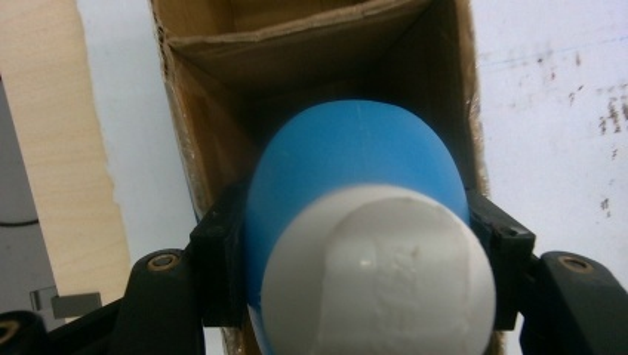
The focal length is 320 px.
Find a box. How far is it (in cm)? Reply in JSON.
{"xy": [264, 56], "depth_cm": 12.5}
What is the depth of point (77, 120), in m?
0.271
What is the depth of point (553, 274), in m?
0.064
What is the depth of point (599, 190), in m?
0.275
